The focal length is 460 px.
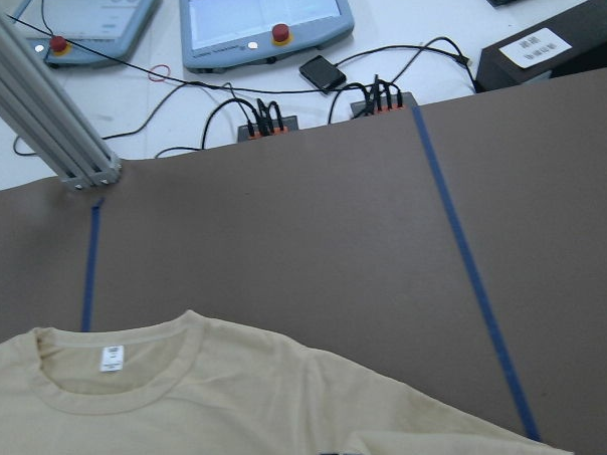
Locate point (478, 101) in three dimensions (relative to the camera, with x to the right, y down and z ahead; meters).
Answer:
(0.209, -0.150, 0.557)

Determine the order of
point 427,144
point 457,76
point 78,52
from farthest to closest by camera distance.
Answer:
point 78,52 → point 457,76 → point 427,144

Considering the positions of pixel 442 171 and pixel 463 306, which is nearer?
pixel 463 306

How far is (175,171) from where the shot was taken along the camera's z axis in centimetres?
56.9

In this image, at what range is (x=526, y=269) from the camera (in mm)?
447

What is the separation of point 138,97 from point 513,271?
0.657m

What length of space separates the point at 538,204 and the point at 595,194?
0.191 feet

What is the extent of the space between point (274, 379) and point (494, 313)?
0.695 ft

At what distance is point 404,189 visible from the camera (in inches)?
20.10

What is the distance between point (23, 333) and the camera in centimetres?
48.6

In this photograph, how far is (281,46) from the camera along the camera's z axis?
30.15 inches

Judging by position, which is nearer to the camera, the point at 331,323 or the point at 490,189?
the point at 331,323

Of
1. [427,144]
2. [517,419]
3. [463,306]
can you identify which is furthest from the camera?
[427,144]

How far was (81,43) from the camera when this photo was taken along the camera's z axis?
849mm

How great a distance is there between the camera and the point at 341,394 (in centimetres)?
41.2

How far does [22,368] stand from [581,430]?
0.516 m

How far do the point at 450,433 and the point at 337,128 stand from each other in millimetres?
354

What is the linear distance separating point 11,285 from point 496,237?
0.527 m

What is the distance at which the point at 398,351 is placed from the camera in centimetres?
42.5

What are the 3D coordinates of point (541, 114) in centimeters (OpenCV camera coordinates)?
(27.3, -13.1, 53.6)

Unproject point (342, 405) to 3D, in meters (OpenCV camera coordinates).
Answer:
(0.034, 0.156, 0.407)

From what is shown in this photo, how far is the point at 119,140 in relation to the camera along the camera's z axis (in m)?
0.758
